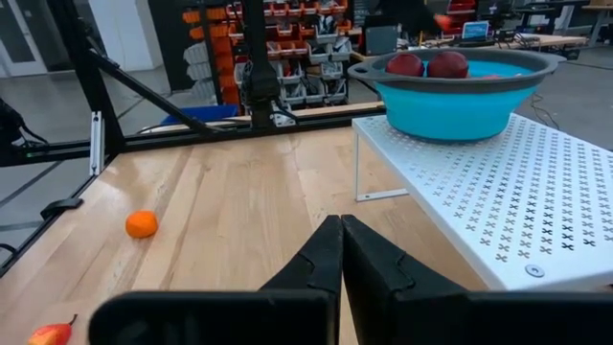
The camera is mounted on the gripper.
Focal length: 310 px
Find the distance between the point at column 284, row 31 and the camera.
A) 2.29 m B) 1.52 m C) 3.47 m
Answer: A
Is the point at column 298, row 114 more in the foreground than the point at column 122, row 23?
A) No B) Yes
Answer: B
depth from camera for the point at column 46, row 200
A) 1.13 m B) 2.29 m
Answer: B
How far from the camera would you say the point at column 63, row 96 is?
A) 2.23 m B) 4.27 m
Answer: B
Estimate how far from the lens the point at column 205, row 240 is.
A) 1.14 m B) 0.45 m C) 0.28 m D) 0.72 m
Answer: B
How far does the camera sit from the point at column 227, row 265?
A) 0.40 m B) 0.21 m
Answer: A
